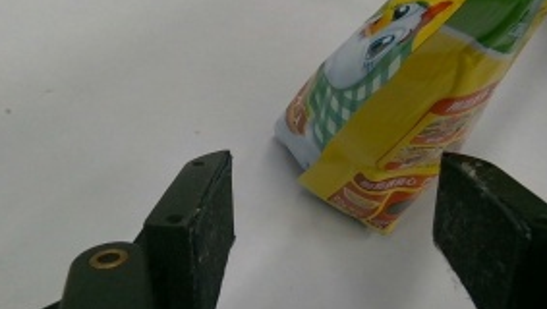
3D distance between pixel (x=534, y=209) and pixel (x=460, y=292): 123 millimeters
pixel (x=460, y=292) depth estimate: 179 millimeters
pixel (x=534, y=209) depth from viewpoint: 73 millimeters
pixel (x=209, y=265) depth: 83 millimeters
